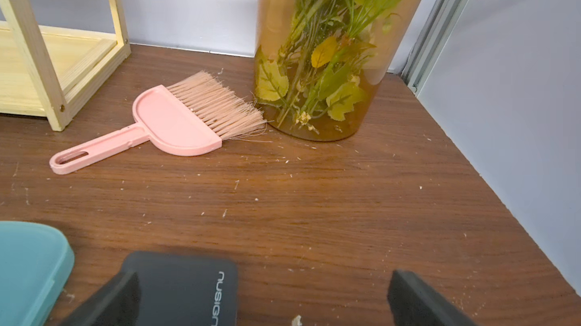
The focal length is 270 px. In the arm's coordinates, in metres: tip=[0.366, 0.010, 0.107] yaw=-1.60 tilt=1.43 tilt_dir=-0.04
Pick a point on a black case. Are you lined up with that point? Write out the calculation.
Black case: at (190, 309)
Spot straight below the gripper: below the image
Error right in the image: about -0.029 m
Error up in the image: about 0.022 m
Image right, in the arm's axes = (cos(yaw), sin(yaw)) = (cos(-1.60), sin(-1.60)) = (-0.029, -1.000)
Image up, in the arm's axes = (-sin(yaw), cos(yaw)) = (1.000, -0.029)
Move = error right * image right + error up * image up = -0.029 * (-0.029, -1.000) + 0.022 * (1.000, -0.029) = (0.023, 0.028) m
Goal = tip + move = (0.366, 0.010) + (0.023, 0.028) = (0.389, 0.038) m
Length of the move = sqrt(0.023^2 + 0.028^2) = 0.036 m
Lined up (within 0.02 m)? 0.036 >= 0.02, so no
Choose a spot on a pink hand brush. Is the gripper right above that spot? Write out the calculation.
Pink hand brush: at (172, 122)
Spot straight below the gripper: below the image
Error right in the image: about -0.084 m
Error up in the image: about 0.209 m
Image right, in the arm's axes = (cos(yaw), sin(yaw)) = (cos(-1.60), sin(-1.60)) = (-0.029, -1.000)
Image up, in the arm's axes = (-sin(yaw), cos(yaw)) = (1.000, -0.029)
Move = error right * image right + error up * image up = -0.084 * (-0.029, -1.000) + 0.209 * (1.000, -0.029) = (0.211, 0.078) m
Goal = tip + move = (0.366, 0.010) + (0.211, 0.078) = (0.577, 0.088) m
Length of the move = sqrt(0.211^2 + 0.078^2) = 0.225 m
Lined up (within 0.02 m)? 0.225 >= 0.02, so no
